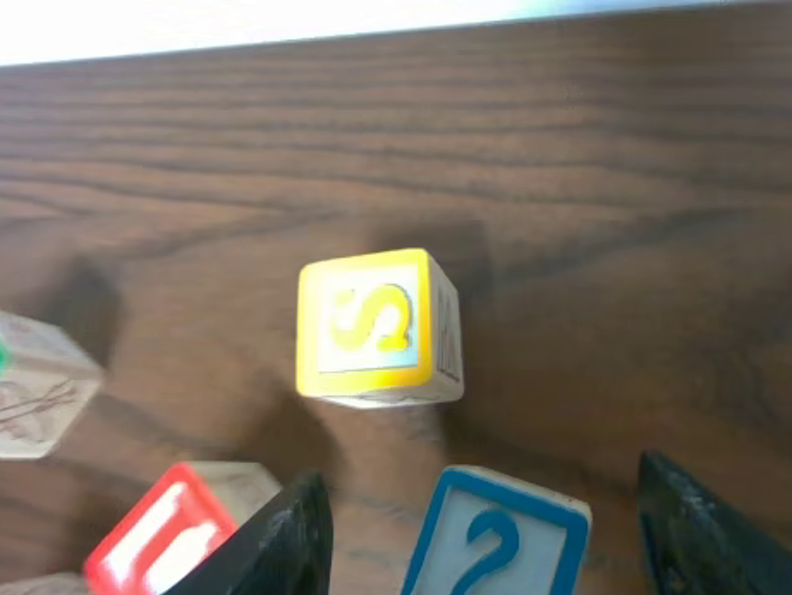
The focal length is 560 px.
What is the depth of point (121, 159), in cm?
18.8
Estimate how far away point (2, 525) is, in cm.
15.7
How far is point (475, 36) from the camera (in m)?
0.174
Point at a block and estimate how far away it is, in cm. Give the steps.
Location: (493, 570)
Endpoints: (420, 536), (574, 585)
Size in the image = √((574 − 420)² + (585 − 536)²) = 162 px
Physical size ≈ 2.9 cm
Depth = focal length × physical size ÷ size in the image = 560 × 2.9 ÷ 162 = 10.0 cm
